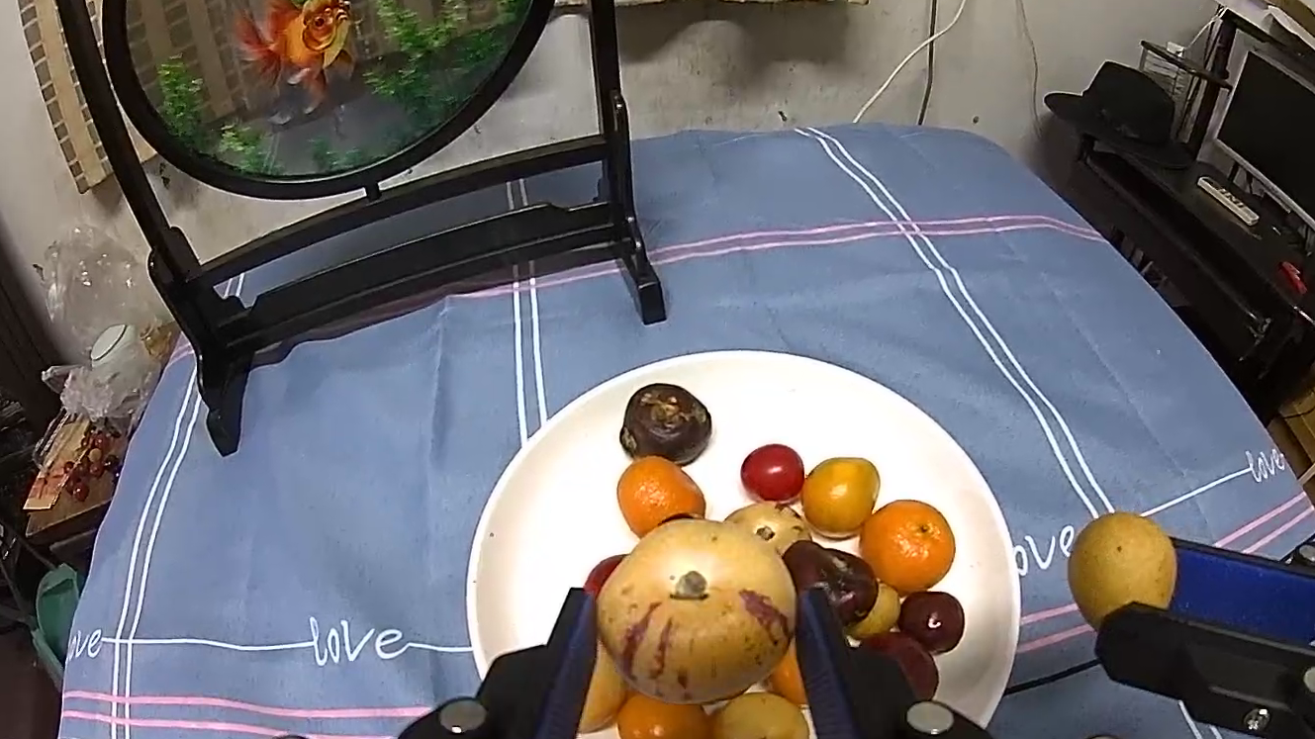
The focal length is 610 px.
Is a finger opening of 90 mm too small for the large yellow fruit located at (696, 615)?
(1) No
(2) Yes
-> 1
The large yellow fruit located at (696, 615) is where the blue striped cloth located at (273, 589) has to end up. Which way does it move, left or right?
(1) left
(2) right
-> 2
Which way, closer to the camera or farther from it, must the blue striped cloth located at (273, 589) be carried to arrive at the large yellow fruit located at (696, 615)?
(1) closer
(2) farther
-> 1
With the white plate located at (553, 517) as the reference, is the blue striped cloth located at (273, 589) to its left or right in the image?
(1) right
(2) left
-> 2
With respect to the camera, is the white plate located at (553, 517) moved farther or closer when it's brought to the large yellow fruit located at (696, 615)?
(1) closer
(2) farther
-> 1
